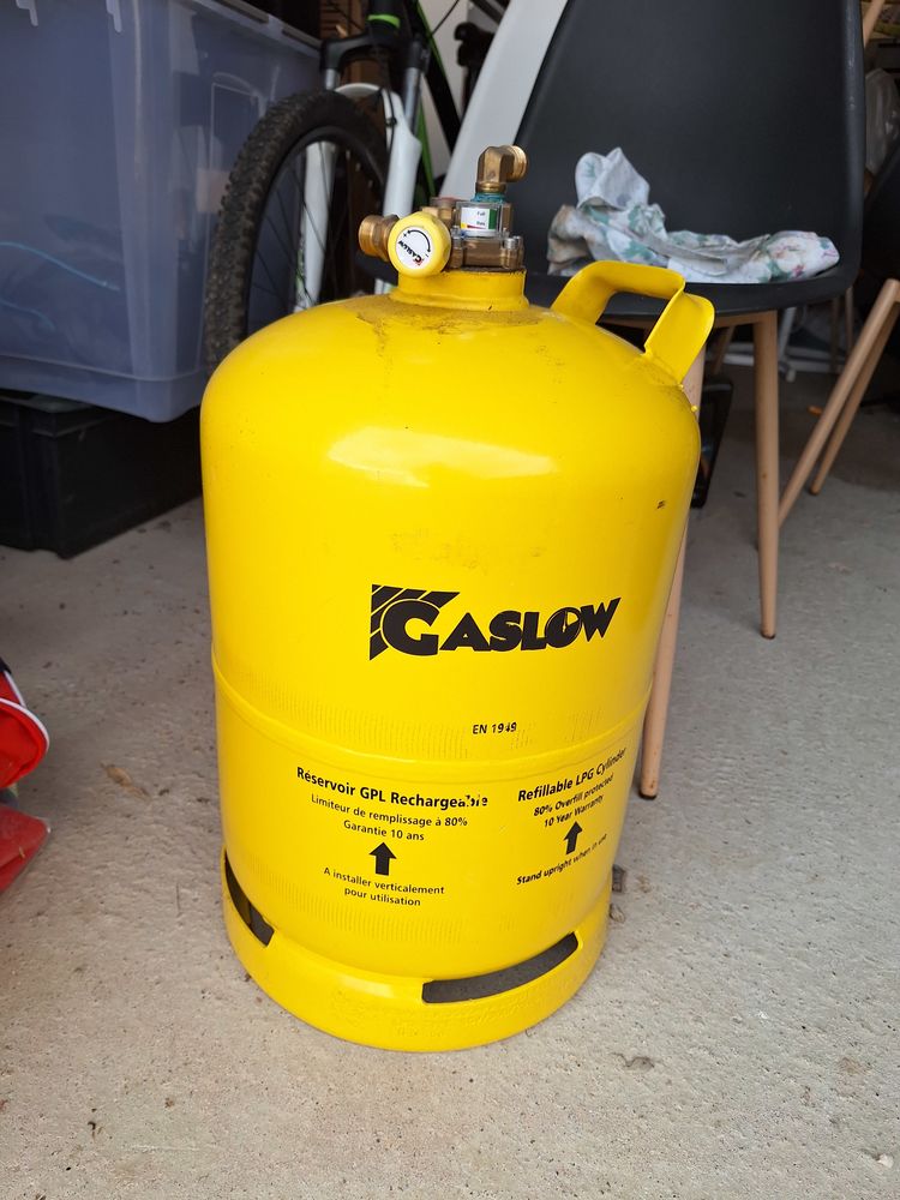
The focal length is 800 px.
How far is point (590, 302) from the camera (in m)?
0.50
